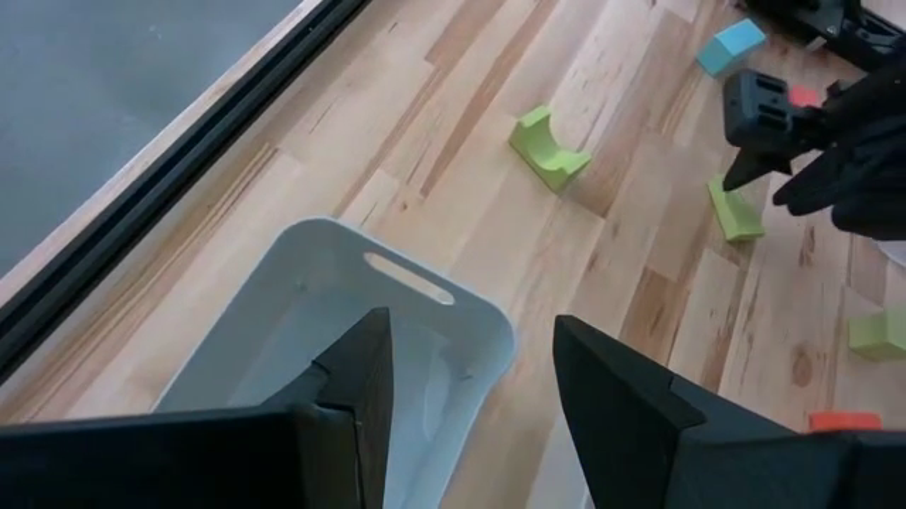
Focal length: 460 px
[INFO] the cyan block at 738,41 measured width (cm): 3.6
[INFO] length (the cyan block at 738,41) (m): 0.068
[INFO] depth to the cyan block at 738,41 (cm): 45.9
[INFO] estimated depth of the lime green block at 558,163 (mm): 368
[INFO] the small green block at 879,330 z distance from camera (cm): 37.3
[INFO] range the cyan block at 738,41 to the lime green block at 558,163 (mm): 265
